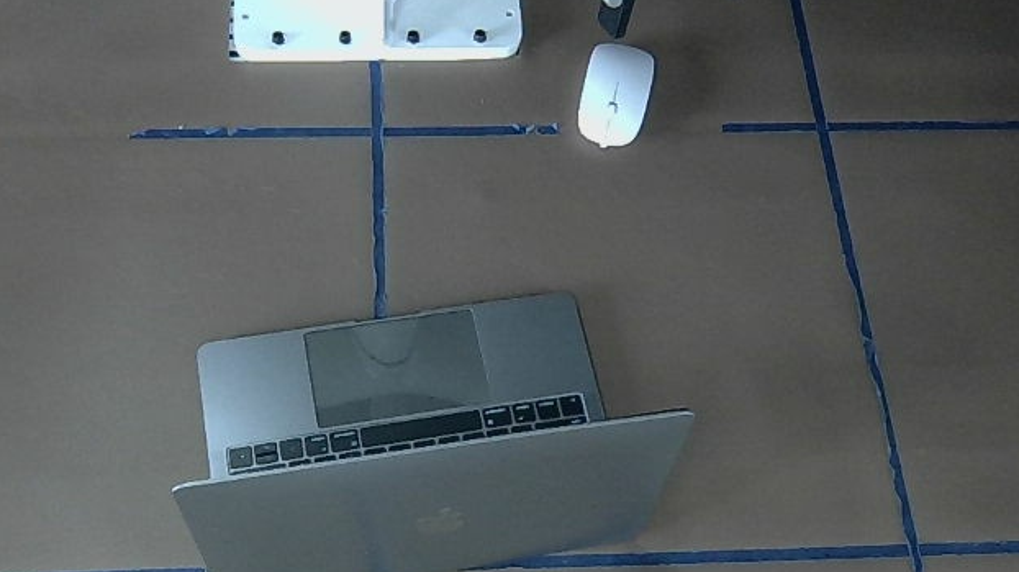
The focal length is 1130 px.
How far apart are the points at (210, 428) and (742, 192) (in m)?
0.50
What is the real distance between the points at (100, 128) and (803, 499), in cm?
66.7
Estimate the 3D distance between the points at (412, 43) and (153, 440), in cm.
43.2
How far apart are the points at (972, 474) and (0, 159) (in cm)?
84.2
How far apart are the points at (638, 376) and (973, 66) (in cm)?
47.7
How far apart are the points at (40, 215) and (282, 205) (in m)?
0.20
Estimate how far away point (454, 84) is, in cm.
102.1
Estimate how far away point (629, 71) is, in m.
1.01
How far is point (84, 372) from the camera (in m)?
0.89
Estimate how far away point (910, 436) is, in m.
0.89
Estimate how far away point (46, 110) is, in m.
0.99
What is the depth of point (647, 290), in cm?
94.6
